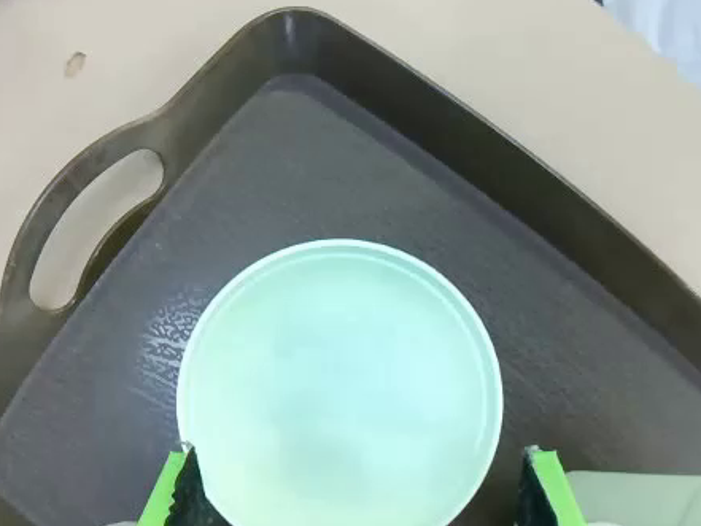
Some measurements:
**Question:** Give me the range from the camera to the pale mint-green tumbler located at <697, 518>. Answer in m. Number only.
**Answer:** 0.130

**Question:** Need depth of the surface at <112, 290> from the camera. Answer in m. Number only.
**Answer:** 0.239

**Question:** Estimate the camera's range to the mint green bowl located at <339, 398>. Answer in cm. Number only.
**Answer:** 20.6

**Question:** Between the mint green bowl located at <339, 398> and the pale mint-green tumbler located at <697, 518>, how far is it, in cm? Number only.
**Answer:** 12.9

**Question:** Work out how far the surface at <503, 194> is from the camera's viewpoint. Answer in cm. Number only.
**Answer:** 26.6

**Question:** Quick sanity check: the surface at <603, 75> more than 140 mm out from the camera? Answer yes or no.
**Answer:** yes

